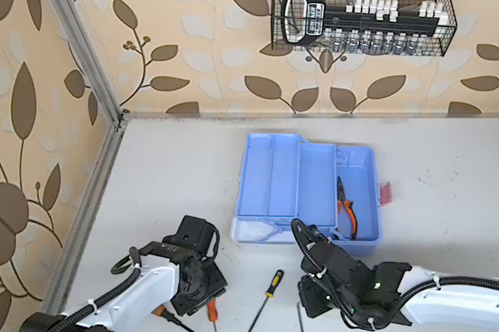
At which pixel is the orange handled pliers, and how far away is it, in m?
(342, 203), 1.032 m
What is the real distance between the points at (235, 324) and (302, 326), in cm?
13.3
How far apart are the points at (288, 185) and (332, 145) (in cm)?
16.6
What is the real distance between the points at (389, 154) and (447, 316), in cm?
64.4
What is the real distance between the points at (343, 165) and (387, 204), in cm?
17.3
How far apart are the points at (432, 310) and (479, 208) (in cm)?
55.9
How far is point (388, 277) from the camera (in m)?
0.63
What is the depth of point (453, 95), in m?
1.22
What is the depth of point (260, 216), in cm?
88.7
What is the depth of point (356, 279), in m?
0.64
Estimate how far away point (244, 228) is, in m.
1.00
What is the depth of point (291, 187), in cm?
94.0
